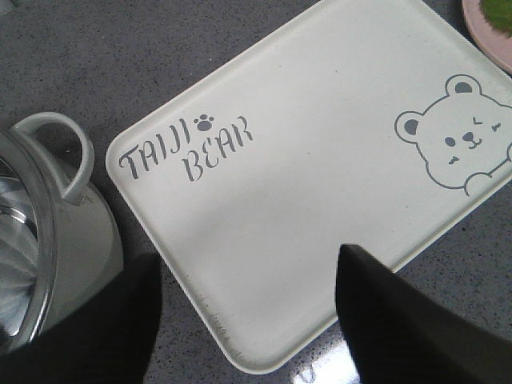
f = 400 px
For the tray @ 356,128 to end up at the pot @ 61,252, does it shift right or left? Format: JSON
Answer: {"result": "left"}
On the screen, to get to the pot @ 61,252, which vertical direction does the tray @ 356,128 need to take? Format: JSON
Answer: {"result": "down"}
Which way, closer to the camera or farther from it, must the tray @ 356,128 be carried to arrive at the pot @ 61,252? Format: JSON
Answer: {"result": "closer"}
